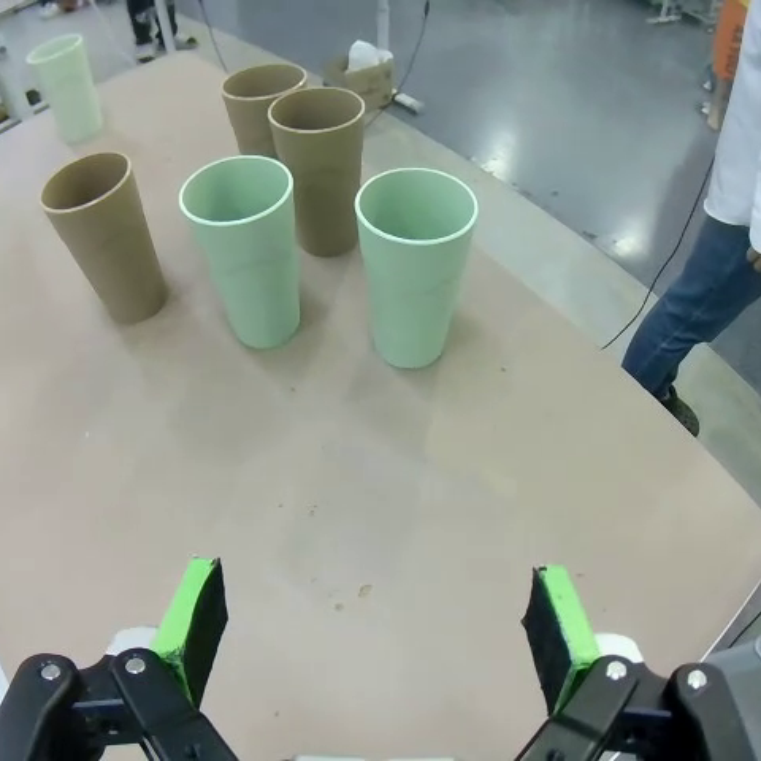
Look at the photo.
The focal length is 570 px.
Q1. Mirror this picture across its horizontal midline: is the tan cup @ (111, 254) now right or left of centre?
A1. left

Q2. Would a coin placed midway between the tan cup @ (111, 254) and the mint cup @ (414, 213) be on the right of the mint cup @ (414, 213) in the photo?
A2. no

